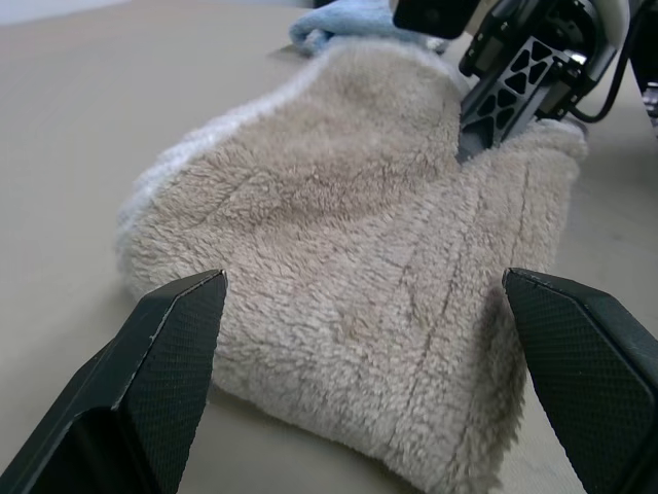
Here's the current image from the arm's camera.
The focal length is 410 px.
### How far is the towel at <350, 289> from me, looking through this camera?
4.1 inches

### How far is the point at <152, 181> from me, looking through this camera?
4.4 inches

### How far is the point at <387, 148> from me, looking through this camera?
5.5 inches

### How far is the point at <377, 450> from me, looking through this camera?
3.5 inches

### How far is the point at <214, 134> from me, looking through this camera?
4.8 inches

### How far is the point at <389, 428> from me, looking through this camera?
3.5 inches

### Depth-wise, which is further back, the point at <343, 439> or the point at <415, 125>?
the point at <415, 125>

